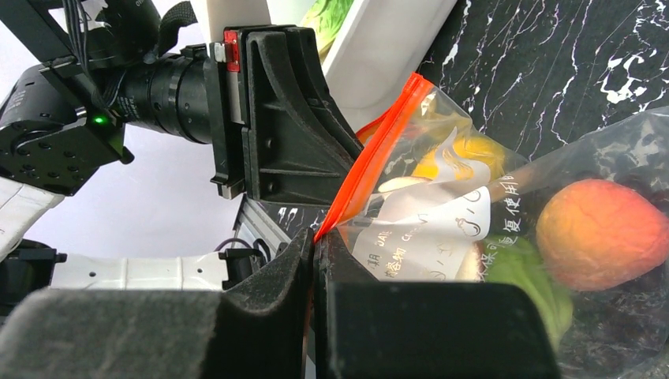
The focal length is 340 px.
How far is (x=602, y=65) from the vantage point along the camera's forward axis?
0.962ft

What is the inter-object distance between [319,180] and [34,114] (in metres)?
0.18

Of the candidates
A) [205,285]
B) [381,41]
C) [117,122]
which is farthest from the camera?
[205,285]

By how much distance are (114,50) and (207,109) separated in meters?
0.06

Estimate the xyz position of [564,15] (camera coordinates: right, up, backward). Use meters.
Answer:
(0.221, 0.171, -0.325)

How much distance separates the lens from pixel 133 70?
22.2 centimetres

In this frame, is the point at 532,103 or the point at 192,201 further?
the point at 192,201

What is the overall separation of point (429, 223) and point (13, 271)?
0.43m

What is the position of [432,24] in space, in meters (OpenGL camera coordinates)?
(0.121, 0.207, -0.419)

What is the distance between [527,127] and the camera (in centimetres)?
33.4

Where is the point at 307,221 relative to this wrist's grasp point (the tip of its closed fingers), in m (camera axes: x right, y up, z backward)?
(-0.040, -0.033, -0.455)

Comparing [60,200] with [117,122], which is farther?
[60,200]

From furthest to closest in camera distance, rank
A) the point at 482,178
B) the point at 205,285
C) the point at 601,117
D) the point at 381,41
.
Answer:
1. the point at 205,285
2. the point at 381,41
3. the point at 601,117
4. the point at 482,178

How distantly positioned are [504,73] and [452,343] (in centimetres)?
40.0

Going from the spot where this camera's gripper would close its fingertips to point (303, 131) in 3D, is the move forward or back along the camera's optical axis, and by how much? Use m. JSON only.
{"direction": "forward", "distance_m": 0.048}

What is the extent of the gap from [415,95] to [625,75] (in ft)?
0.74

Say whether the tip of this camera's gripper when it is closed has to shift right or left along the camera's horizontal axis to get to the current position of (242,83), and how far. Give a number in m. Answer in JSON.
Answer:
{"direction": "left", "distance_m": 0.041}

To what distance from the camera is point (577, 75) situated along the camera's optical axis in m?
0.31

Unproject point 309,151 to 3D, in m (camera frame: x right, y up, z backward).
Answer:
(-0.015, 0.025, -0.202)

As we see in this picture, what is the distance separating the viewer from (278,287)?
83 millimetres

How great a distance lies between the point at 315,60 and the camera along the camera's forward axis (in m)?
0.21

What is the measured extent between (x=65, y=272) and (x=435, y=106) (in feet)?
1.44

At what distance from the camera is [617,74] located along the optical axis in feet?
0.93

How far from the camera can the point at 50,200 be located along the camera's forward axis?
254 millimetres

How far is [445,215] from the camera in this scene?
0.16 meters

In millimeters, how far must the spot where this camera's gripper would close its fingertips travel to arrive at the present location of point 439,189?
64

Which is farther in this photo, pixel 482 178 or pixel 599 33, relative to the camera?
pixel 599 33
